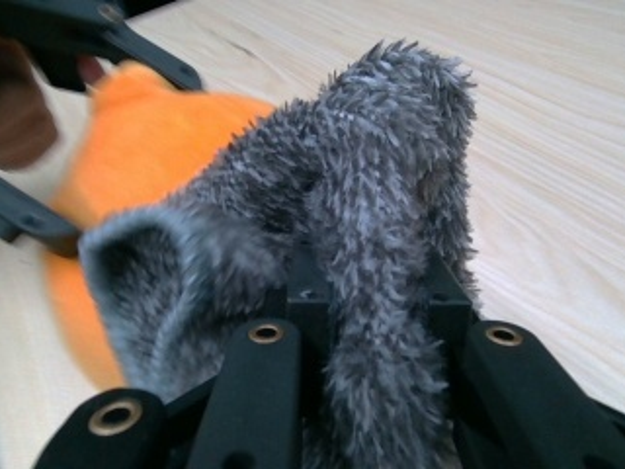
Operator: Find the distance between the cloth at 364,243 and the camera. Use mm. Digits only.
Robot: 79
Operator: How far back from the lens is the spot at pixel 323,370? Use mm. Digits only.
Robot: 75
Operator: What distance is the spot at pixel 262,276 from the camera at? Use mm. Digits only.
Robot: 91
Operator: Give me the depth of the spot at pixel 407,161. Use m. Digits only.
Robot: 0.086
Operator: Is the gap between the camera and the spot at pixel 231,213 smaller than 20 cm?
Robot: Yep
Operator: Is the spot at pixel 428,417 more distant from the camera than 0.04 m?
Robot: Yep
